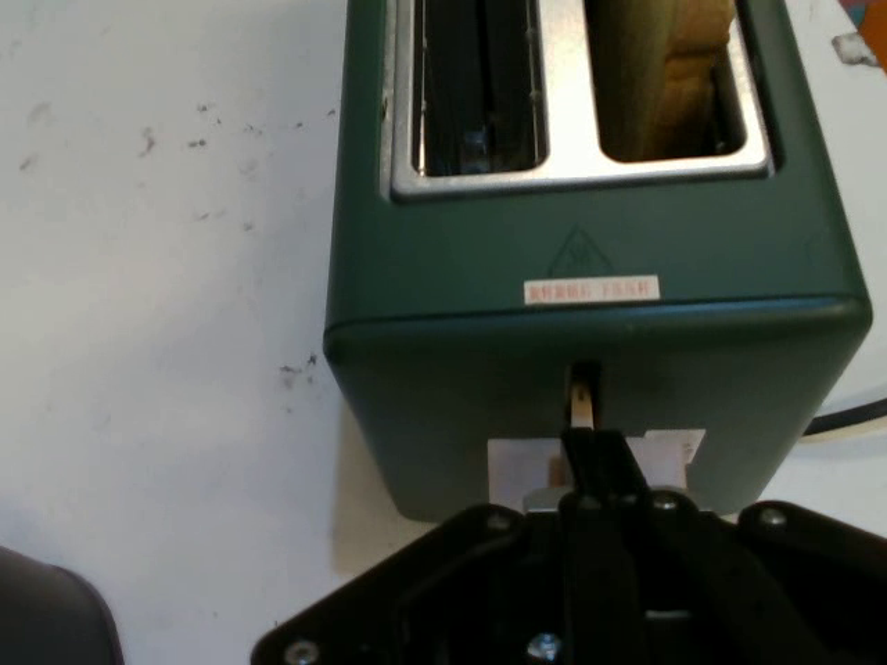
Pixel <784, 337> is 155 mm above the tabletop.
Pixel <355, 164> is 162 mm above the tabletop.
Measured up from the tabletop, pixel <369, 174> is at 163 mm.
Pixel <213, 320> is 0 mm above the tabletop.
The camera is 332 mm above the tabletop.
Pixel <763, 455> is 82 mm above the tabletop.
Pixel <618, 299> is 163 mm above the tabletop.
